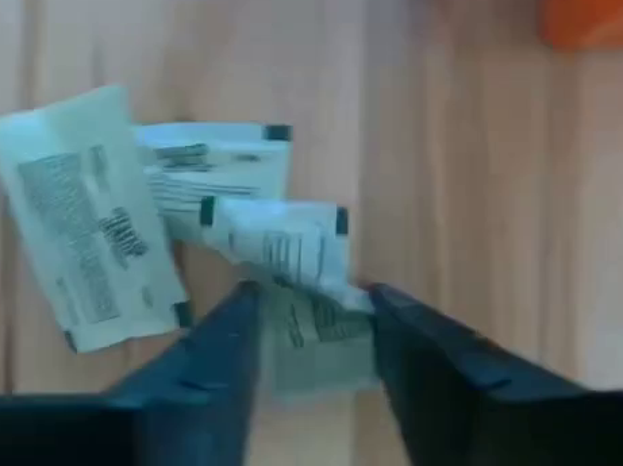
Operator: How long is the packet at (69, 168) physically?
Robot: 0.059 m
Operator: How wide should I open the fingers to get around the packet at (69, 168)?
Robot: 0.033 m
Operator: For this image, determine the depth of the orange bin.
Robot: 0.090 m
Operator: distance from the packet at (69, 168) to the orange bin at (603, 12)?
Robot: 0.121 m
Operator: How far into the scene is the packet at (69, 168), counting from the camera?
Robot: 0.103 m
